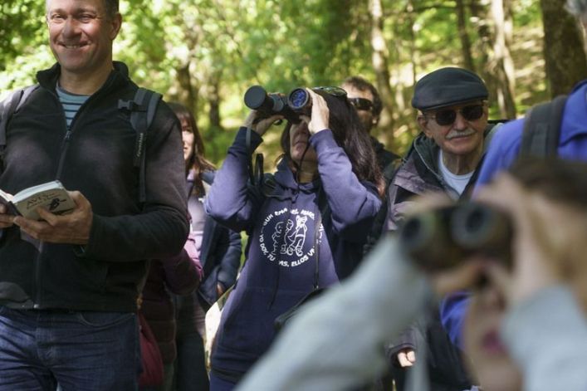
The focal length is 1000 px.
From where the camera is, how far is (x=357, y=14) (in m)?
18.8

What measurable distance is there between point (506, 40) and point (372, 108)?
831 cm

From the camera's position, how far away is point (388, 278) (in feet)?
3.75

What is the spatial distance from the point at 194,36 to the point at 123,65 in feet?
53.2

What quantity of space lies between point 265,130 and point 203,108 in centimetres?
2542

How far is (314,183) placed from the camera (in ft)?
17.5

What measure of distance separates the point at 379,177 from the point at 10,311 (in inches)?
88.9

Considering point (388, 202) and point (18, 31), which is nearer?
point (388, 202)

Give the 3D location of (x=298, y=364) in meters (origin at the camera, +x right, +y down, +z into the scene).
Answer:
(0.01, 0.20, 1.16)

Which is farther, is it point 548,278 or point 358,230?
point 358,230

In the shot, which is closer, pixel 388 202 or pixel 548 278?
pixel 548 278

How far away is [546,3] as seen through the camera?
10.2 metres

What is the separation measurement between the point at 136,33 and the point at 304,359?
449 inches

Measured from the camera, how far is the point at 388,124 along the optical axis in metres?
17.9

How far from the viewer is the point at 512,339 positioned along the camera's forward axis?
1.13 m

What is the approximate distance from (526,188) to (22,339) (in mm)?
3191

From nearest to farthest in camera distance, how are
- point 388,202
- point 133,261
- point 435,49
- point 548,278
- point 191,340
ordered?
point 548,278 → point 133,261 → point 388,202 → point 191,340 → point 435,49

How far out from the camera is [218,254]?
7.12m

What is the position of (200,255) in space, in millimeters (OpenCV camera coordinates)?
(-651, 419, 7012)

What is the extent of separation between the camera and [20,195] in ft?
12.4

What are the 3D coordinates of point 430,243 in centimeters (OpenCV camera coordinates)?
(15, 5, 112)

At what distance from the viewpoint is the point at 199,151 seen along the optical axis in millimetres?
7473

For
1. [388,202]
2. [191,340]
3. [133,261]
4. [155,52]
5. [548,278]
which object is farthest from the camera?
[155,52]
